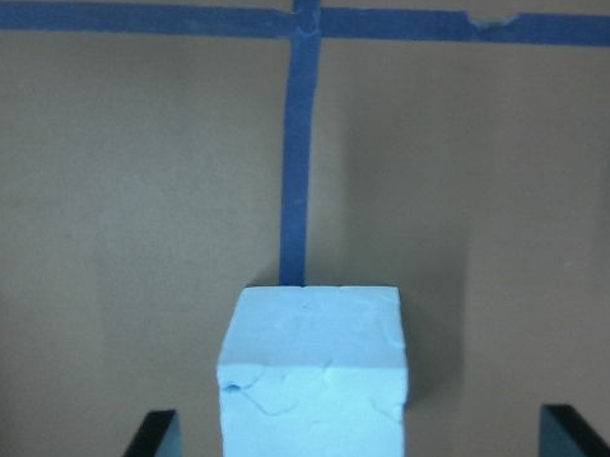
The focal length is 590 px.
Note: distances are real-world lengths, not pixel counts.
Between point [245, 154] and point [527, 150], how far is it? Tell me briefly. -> Around 0.111 meters, point to point.
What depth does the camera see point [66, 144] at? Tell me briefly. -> Looks like 0.241 meters.
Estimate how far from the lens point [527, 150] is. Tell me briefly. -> It's about 0.228 meters away.
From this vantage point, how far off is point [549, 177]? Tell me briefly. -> Estimated at 0.231 meters.
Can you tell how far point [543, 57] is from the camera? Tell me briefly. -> Point [543, 57] sits about 0.217 meters away.
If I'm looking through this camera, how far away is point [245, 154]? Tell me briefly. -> Maybe 0.237 meters.
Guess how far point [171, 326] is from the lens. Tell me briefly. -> 0.265 meters from the camera.
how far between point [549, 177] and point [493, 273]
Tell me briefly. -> Just about 0.045 meters.
